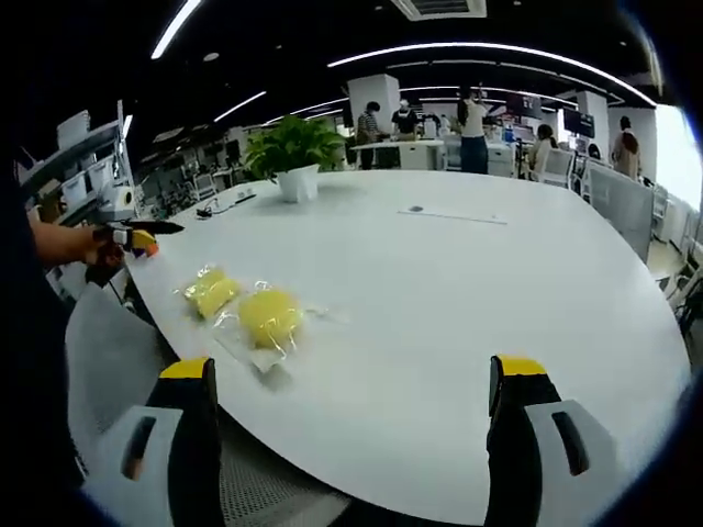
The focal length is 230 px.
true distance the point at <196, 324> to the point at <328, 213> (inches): 18
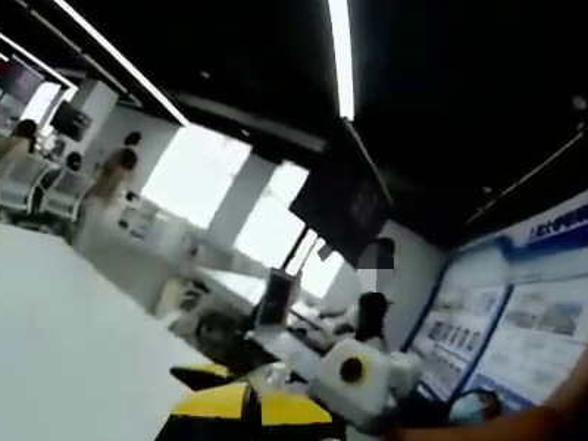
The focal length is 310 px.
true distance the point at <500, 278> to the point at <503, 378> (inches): 44
